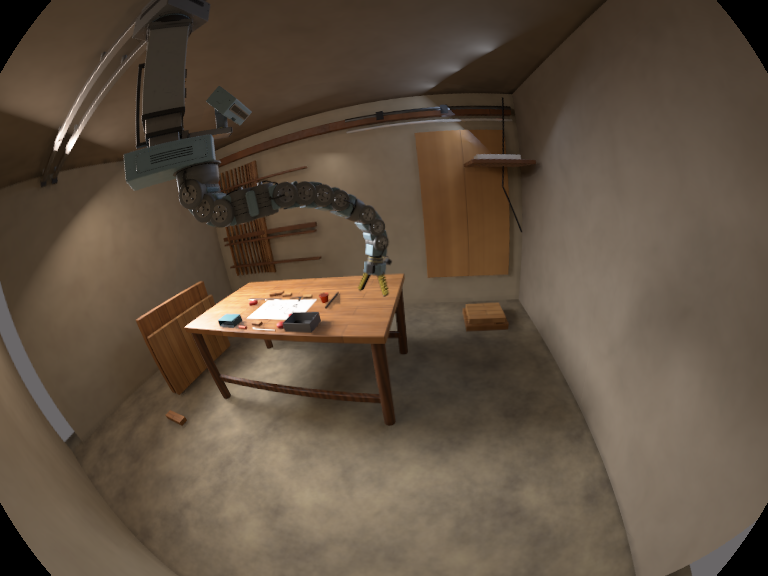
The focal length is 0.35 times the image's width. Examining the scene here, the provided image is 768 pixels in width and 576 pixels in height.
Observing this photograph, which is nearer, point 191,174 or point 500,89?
point 191,174

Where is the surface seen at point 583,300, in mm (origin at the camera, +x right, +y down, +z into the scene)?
(1380, 86, 1473)

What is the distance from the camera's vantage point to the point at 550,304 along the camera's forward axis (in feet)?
6.794

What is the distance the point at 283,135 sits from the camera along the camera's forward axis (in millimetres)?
2781

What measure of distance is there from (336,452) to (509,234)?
9.052 feet

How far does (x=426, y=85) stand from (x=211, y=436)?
367.9cm

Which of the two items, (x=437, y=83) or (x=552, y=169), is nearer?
(x=552, y=169)

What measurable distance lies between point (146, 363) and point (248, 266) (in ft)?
6.497

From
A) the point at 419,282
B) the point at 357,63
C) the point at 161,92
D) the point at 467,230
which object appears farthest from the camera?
the point at 419,282

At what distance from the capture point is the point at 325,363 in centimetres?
236.6

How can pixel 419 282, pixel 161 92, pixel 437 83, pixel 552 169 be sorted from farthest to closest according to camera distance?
pixel 419 282 → pixel 437 83 → pixel 552 169 → pixel 161 92

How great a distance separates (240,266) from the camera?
3503 millimetres

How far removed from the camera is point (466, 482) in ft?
3.729

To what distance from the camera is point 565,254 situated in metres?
1.726

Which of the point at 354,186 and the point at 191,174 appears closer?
the point at 191,174

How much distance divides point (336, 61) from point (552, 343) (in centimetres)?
291.7

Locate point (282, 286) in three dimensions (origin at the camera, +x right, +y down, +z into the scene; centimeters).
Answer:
(-90.2, -1.3, 223.9)

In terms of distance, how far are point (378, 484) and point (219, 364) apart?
2.160 m

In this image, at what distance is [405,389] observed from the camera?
1945mm

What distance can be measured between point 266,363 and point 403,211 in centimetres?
221.8

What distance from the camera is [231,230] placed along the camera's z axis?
3.350 m

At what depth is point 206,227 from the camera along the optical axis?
324.6cm

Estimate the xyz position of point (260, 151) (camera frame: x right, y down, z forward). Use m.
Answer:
(-1.600, -1.768, 2.864)
